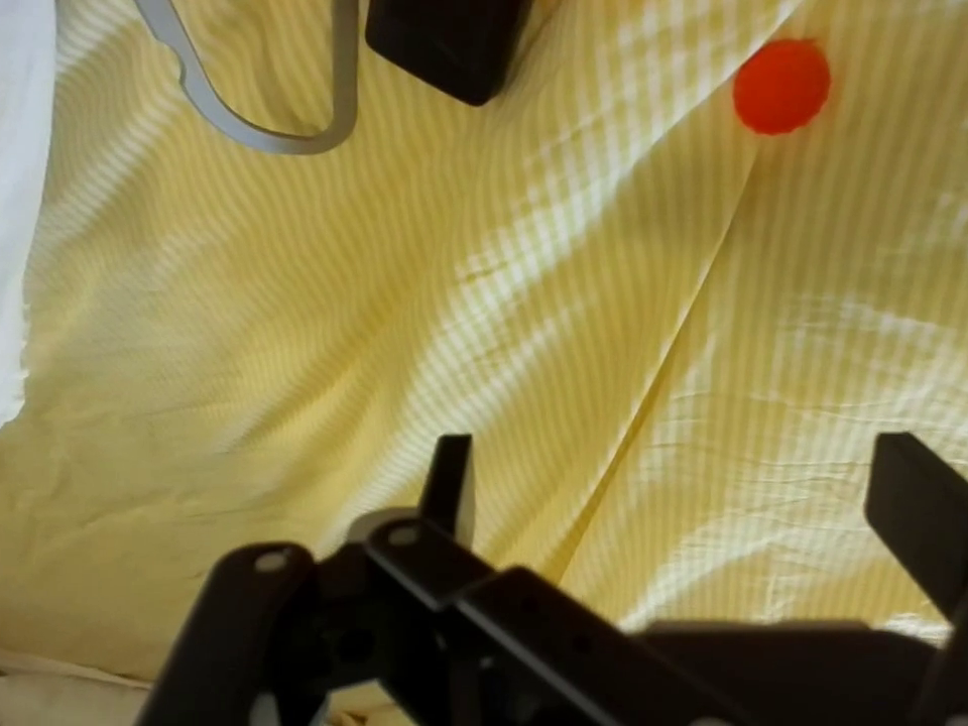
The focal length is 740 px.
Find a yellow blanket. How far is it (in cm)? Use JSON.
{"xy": [602, 280], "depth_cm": 33.3}
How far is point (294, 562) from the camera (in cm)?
10.7
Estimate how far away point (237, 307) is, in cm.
43.4
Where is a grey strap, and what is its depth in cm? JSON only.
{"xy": [266, 139], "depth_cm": 31.0}
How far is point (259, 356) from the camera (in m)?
0.470
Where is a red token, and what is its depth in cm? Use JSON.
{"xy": [781, 79], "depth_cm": 25.1}
